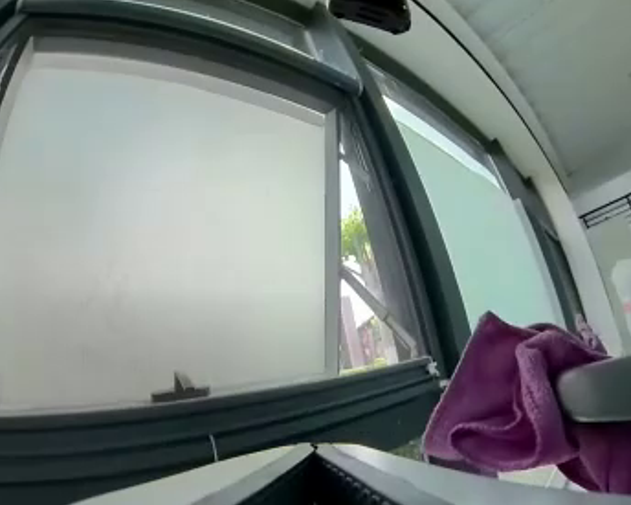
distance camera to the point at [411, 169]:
640 mm
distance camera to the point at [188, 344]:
424 mm
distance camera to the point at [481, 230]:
1076 mm
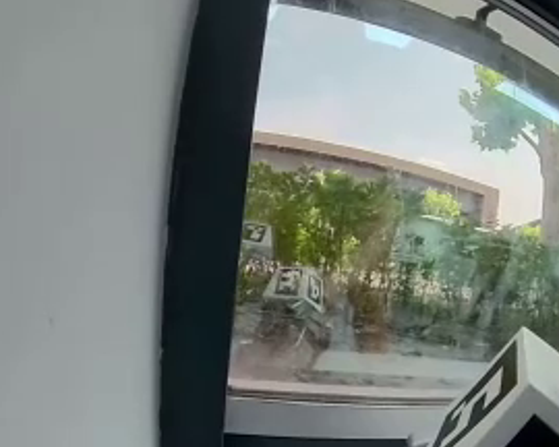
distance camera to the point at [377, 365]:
338 mm
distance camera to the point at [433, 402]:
331 mm
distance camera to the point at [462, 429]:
88 mm
